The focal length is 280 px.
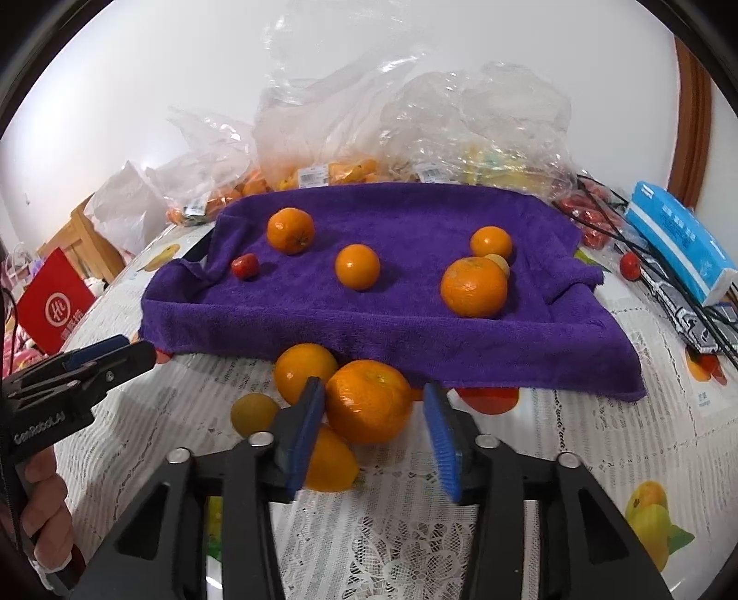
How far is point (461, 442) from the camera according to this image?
0.08 metres

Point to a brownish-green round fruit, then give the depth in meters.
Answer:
(252,411), 0.124 meters

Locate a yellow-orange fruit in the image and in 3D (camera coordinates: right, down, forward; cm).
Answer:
[330, 461], at (-1.8, 5.8, 10.1)

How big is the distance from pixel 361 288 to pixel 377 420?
10.7 centimetres

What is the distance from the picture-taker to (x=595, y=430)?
0.11 meters

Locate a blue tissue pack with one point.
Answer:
(682,244)

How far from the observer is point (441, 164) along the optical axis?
10.91 inches

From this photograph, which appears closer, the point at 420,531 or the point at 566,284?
the point at 420,531

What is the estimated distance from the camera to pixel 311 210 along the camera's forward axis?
302mm

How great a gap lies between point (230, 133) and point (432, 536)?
39.6 cm

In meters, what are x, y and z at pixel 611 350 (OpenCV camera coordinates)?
(0.129, 0.019, 0.114)

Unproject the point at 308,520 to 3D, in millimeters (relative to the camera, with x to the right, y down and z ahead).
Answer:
(-30, 94, 102)

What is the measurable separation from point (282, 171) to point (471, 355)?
1.203ft

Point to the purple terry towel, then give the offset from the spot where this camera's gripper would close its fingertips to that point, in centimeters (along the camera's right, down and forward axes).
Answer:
[415,333], offset (1.8, -2.8, 0.5)

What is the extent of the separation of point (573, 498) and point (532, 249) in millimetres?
200

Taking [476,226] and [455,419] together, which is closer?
[455,419]

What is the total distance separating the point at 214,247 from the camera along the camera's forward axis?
0.26 m

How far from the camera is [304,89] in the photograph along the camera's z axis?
0.553ft

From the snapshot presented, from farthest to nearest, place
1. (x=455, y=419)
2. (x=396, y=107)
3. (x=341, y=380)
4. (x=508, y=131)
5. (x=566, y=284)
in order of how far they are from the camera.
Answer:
(x=396, y=107)
(x=508, y=131)
(x=566, y=284)
(x=341, y=380)
(x=455, y=419)

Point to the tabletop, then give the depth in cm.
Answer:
[576, 443], 11.0 cm

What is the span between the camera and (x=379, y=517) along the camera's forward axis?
102mm

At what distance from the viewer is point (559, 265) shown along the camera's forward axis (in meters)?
0.16
